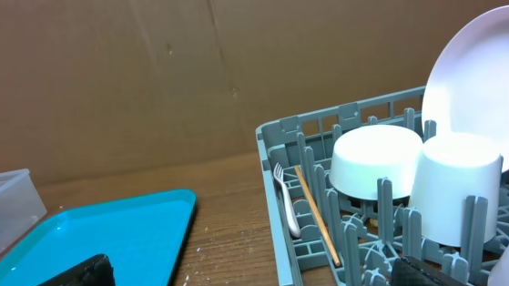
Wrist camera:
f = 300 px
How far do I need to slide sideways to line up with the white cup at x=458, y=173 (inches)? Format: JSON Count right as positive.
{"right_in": 6.7}
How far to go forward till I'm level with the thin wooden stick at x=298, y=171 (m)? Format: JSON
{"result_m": 0.358}
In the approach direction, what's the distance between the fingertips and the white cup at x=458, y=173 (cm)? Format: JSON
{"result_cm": 14.6}
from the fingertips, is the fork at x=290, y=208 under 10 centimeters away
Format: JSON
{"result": false}
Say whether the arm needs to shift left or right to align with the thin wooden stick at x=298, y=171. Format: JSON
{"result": "right"}
